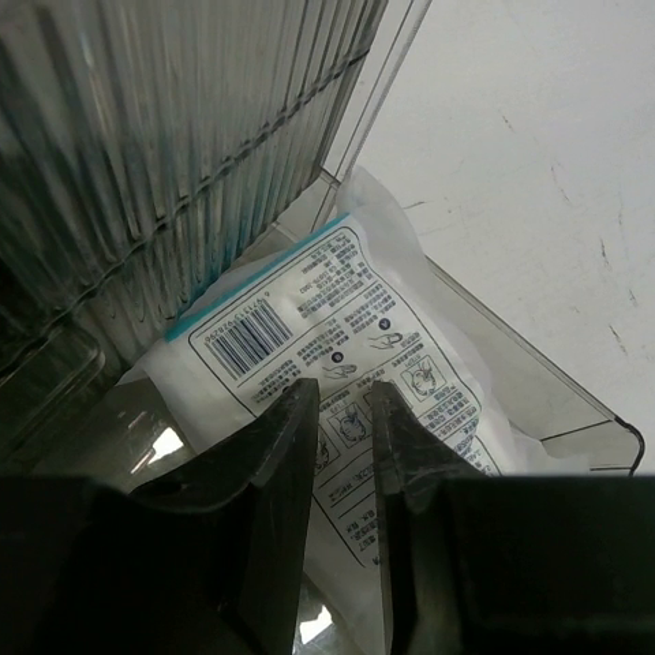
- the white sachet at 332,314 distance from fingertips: 2 cm.
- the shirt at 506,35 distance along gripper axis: No shirt visible.
